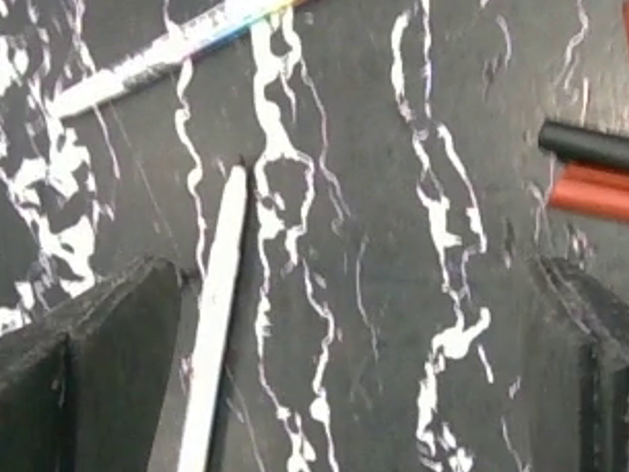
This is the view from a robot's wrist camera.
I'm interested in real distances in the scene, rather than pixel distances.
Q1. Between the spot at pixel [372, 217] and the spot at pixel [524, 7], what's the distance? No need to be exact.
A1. approx. 88 mm

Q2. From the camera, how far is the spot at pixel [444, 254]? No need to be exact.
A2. approx. 299 mm

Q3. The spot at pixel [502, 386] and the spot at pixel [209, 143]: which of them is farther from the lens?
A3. the spot at pixel [209, 143]

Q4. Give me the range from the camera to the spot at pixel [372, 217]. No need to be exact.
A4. approx. 311 mm

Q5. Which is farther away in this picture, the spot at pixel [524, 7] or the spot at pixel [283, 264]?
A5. the spot at pixel [283, 264]

